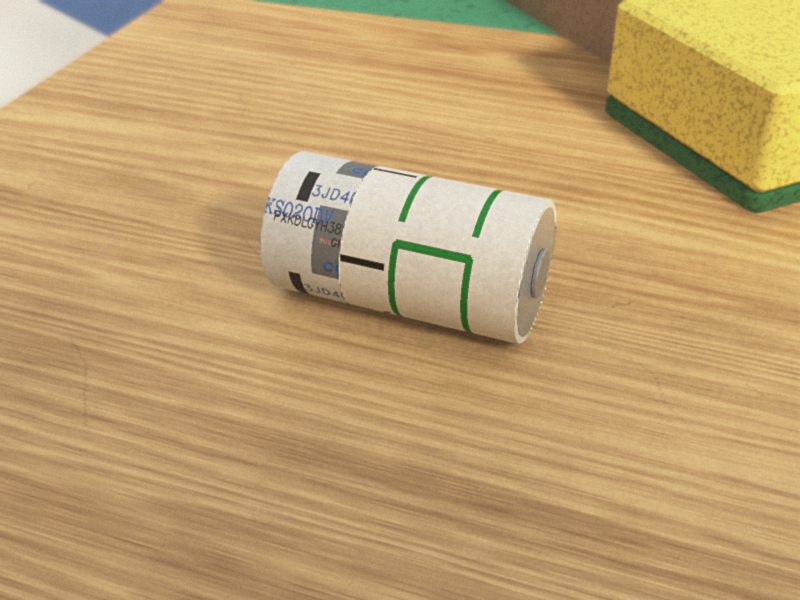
Which one's further back, pixel (786, 11) or the battery at (409, 244)? Answer: Pixel (786, 11).
What's the depth to pixel (561, 21)? Answer in cm. Round it. Answer: 40 cm.
Need the farther of pixel (485, 235) and pixel (457, 174) from the camera. Answer: Pixel (457, 174).
